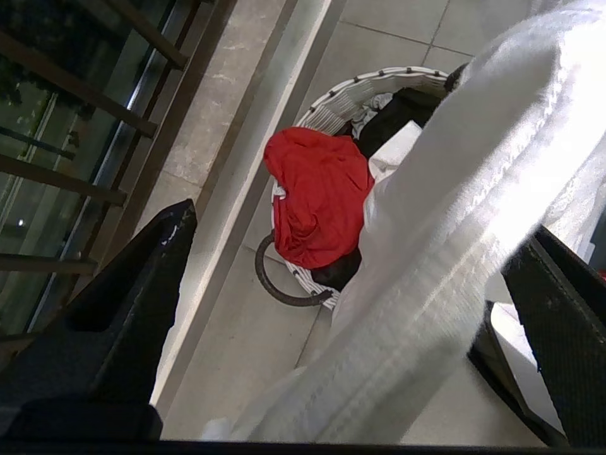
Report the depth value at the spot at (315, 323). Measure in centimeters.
Approx. 93.7 centimeters
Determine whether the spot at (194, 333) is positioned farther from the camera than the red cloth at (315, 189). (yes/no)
Yes
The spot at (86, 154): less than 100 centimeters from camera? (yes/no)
Yes
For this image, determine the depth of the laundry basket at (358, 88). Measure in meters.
Approx. 0.638 meters
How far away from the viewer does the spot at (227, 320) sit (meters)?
Approx. 0.990 meters
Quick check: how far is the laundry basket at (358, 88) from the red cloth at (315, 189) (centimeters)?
Approx. 18.8 centimeters
